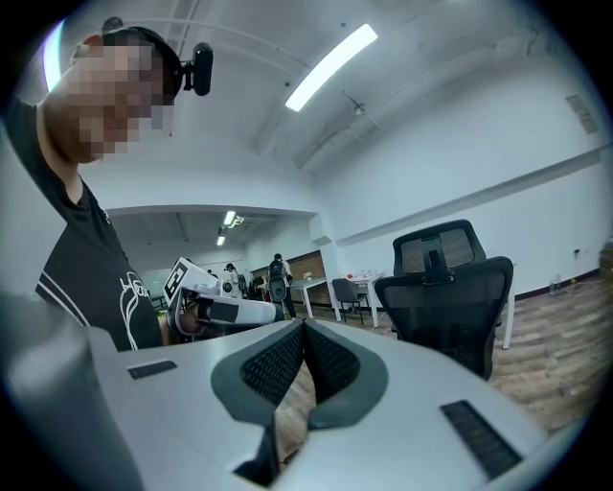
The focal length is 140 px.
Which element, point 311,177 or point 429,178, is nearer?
point 429,178

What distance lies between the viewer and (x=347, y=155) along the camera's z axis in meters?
2.31

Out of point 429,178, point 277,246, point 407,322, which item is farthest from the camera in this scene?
point 277,246

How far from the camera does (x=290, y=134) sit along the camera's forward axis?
6.815 ft

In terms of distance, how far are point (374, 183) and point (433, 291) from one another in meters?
2.15

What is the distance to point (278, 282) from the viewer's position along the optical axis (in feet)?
8.37

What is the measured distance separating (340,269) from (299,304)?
1665 mm

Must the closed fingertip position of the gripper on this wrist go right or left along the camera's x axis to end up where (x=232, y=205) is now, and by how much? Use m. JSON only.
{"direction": "left", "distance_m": 0.985}

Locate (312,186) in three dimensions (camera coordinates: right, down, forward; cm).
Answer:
(15.1, -125.3, 287.3)

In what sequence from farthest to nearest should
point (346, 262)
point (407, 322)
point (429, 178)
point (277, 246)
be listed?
point (277, 246)
point (346, 262)
point (429, 178)
point (407, 322)

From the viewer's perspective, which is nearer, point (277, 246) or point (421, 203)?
point (421, 203)

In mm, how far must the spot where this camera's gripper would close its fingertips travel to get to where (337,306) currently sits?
2650

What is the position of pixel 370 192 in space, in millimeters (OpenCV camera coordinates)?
(1038, -873, 2123)

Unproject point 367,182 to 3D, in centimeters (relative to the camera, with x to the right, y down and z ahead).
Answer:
(100.6, -104.1, 213.2)

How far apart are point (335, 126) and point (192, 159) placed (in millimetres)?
2198

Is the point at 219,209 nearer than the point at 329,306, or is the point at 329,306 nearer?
the point at 219,209

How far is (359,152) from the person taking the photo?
6.975ft

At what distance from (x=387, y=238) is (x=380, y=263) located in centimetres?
42.6

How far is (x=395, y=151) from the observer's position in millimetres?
1710

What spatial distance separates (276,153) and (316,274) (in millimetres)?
2666

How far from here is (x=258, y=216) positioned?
13.182 feet

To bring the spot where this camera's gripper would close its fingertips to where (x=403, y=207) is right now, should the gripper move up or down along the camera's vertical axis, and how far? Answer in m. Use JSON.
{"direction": "up", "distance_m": 0.606}

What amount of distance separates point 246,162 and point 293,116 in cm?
99.8

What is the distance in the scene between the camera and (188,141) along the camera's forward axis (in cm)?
145.6

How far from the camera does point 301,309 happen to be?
10.907ft

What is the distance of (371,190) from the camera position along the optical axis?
2.10m

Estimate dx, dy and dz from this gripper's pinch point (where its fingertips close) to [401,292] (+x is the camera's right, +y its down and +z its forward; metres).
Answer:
(0.349, 0.108, 0.339)
